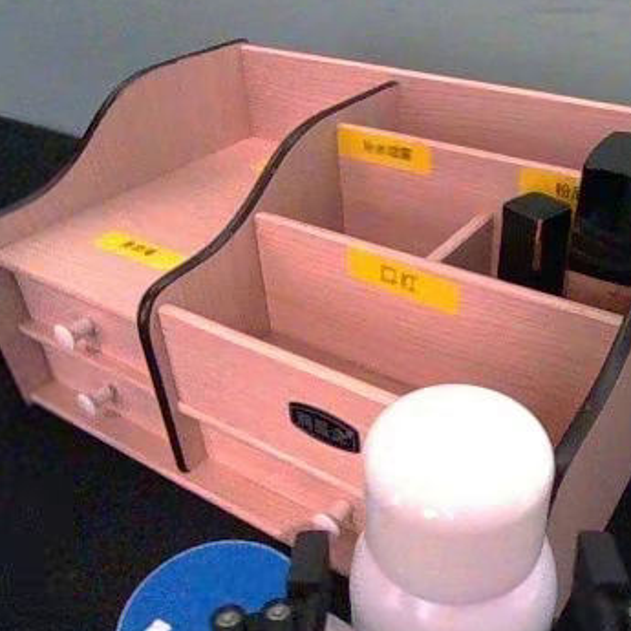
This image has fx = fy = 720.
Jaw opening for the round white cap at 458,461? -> 3.2 cm
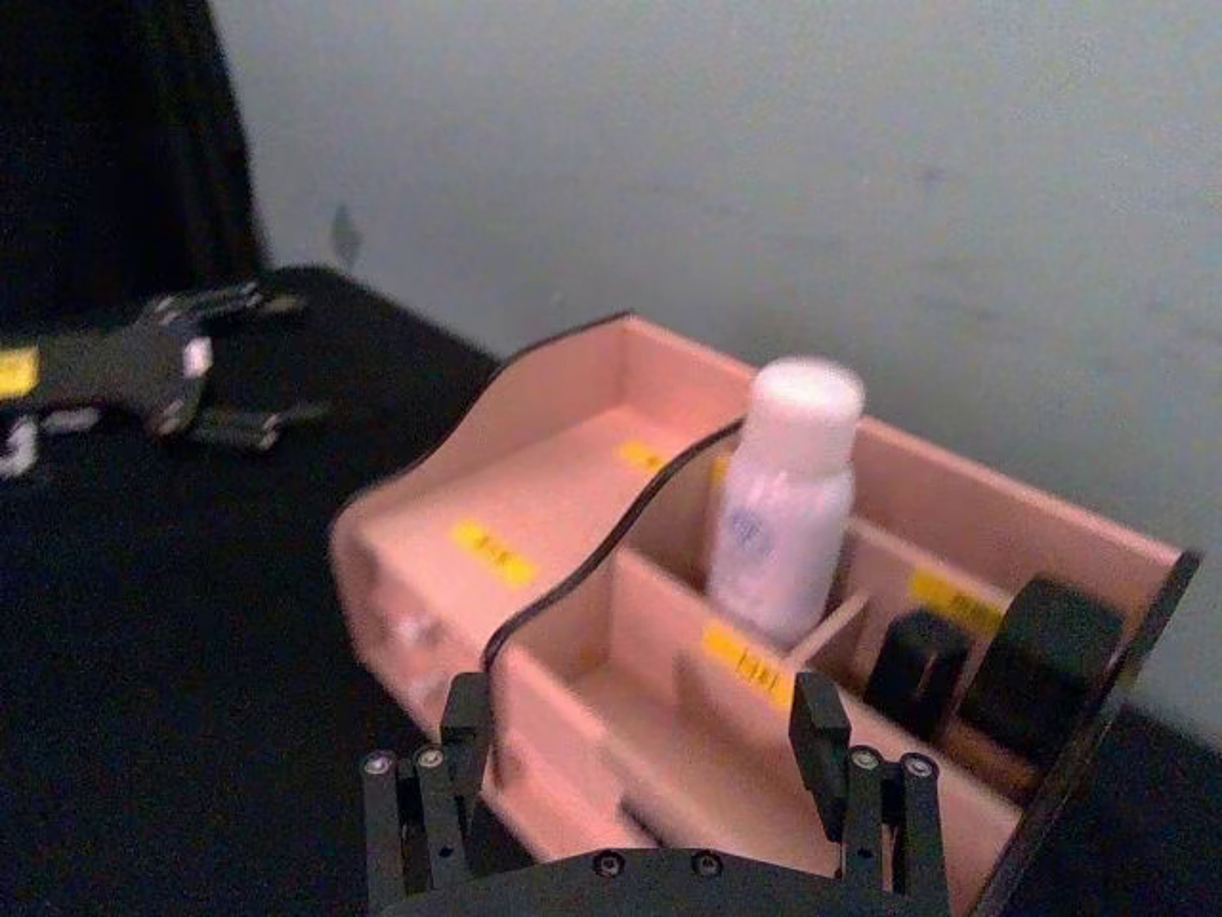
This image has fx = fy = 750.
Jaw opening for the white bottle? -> 4.0 cm
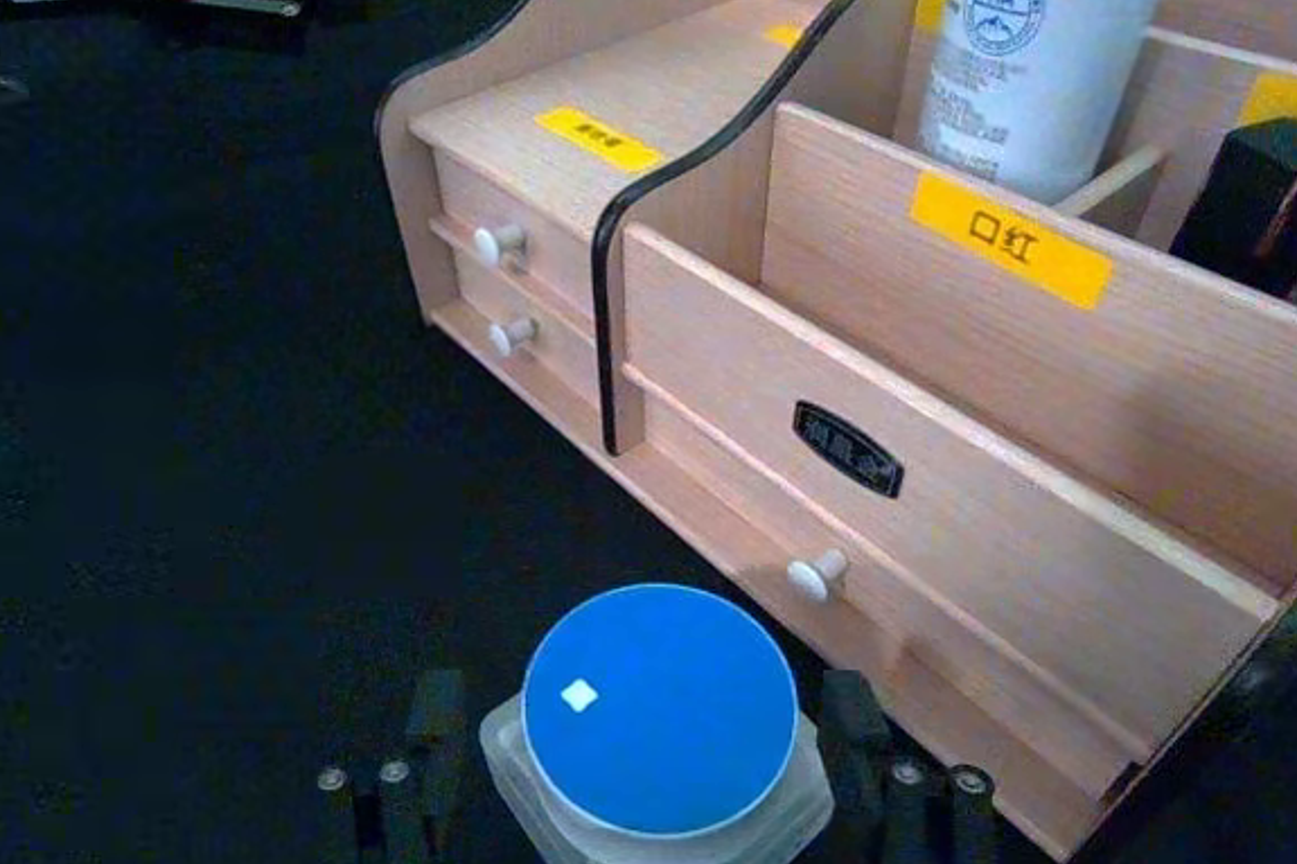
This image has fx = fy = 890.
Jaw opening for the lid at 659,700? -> 5.2 cm
